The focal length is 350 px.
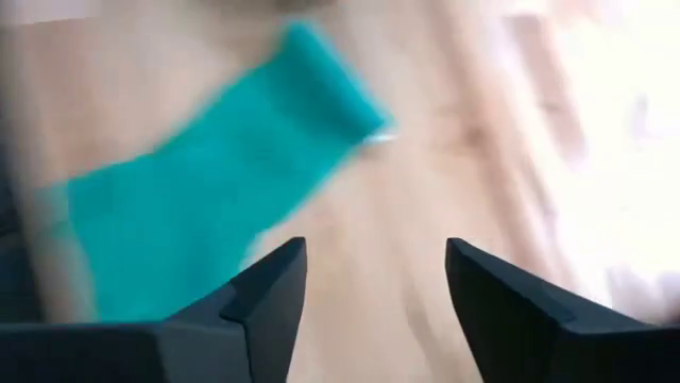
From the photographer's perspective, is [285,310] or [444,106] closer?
[285,310]

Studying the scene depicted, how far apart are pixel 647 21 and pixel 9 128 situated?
0.599 metres

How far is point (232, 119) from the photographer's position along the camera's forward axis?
0.257m

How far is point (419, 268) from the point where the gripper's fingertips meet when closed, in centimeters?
17.6

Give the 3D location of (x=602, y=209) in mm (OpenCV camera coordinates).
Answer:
(247, 16, 327)

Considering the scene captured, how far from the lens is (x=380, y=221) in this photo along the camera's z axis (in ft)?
0.892

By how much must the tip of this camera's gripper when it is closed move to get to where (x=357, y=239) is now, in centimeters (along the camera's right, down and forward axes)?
(-0.2, 1.8, 15.6)

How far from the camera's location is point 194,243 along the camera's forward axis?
0.237 m

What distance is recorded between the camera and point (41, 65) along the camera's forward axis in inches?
9.16

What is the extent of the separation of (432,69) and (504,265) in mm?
259

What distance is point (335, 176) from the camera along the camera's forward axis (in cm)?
26.9

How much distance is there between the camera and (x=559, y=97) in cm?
33.5

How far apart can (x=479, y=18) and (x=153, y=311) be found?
1.209ft

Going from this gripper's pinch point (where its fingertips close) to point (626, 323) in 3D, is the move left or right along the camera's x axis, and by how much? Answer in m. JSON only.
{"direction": "right", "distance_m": 0.037}

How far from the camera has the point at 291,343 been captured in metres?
0.089

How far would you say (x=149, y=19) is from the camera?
0.254 meters

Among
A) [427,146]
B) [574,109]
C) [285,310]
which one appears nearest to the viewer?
[285,310]

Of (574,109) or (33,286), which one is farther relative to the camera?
(574,109)

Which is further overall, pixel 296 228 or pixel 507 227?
pixel 507 227

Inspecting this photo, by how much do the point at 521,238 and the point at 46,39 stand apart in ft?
1.297

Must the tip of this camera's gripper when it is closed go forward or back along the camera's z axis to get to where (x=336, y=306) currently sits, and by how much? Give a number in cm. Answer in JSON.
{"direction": "forward", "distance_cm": 14.4}

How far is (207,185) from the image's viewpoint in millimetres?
245

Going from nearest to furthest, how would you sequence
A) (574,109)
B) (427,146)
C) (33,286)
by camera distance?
(33,286) < (427,146) < (574,109)

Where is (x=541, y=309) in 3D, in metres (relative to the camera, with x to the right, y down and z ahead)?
(0.036, 0.021, 0.063)

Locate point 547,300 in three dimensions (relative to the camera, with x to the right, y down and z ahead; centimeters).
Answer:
(3.9, 2.1, 6.6)

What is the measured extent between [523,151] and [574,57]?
4.98 inches

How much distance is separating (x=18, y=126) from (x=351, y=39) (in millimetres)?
246
